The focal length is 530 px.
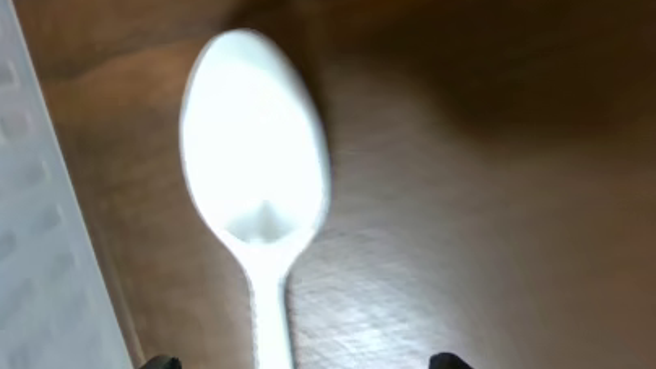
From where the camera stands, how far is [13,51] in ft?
0.474

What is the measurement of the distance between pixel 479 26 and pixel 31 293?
135 millimetres

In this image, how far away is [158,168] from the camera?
0.502 ft

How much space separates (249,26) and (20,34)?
0.069 m

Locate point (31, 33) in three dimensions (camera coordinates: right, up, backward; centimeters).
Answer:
(-8.6, 4.4, -14.8)

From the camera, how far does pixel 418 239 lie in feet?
0.486

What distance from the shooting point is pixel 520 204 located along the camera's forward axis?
0.465 ft

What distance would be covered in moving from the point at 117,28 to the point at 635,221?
0.482 feet

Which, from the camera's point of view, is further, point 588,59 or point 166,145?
point 166,145

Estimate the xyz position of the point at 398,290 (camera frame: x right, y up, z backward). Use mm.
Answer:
(20, -31, -153)

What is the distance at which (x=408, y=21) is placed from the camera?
0.438 ft

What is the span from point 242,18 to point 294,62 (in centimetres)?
1.8

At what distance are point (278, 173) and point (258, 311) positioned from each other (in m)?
0.048

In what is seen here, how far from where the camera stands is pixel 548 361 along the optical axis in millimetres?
153

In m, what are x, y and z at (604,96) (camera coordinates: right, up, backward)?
(0.067, 0.021, -0.132)

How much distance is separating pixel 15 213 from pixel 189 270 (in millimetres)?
51

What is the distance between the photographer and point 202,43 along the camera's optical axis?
14.2 cm

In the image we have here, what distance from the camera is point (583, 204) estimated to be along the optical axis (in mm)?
139

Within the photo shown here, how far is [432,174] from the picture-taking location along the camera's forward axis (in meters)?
0.143
